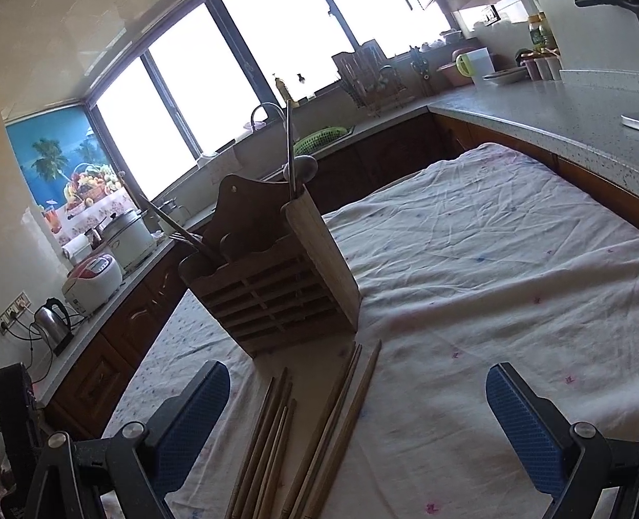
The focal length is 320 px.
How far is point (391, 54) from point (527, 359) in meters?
1.984

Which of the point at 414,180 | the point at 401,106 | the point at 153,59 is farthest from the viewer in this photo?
the point at 153,59

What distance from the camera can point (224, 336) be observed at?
436mm

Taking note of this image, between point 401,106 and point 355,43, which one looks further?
point 355,43

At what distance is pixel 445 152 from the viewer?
1.198 metres

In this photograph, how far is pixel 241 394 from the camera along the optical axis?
0.303 metres

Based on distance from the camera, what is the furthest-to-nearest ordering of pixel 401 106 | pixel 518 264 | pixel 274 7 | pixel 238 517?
1. pixel 274 7
2. pixel 401 106
3. pixel 518 264
4. pixel 238 517

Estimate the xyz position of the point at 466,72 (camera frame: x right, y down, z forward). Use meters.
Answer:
(0.558, -0.761, 1.000)

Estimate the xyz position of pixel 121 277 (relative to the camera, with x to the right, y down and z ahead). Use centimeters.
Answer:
(-94.7, 7.4, 128.3)

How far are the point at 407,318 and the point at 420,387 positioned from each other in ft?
0.254

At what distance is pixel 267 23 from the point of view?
1617 millimetres

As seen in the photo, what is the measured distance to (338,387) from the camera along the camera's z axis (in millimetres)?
247

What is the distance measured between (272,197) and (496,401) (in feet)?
0.884

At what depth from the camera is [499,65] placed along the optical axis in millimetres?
1230

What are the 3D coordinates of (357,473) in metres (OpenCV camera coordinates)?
(0.021, 0.140, 0.172)

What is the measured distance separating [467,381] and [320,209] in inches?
50.12

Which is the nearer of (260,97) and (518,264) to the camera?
(518,264)

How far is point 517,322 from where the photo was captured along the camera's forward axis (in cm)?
20.1

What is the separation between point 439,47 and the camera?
4.583 ft

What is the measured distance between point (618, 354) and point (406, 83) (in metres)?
1.643

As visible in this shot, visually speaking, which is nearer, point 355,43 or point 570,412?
point 570,412

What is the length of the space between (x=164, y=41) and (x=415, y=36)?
1754mm

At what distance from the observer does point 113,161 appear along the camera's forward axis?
2.096 meters
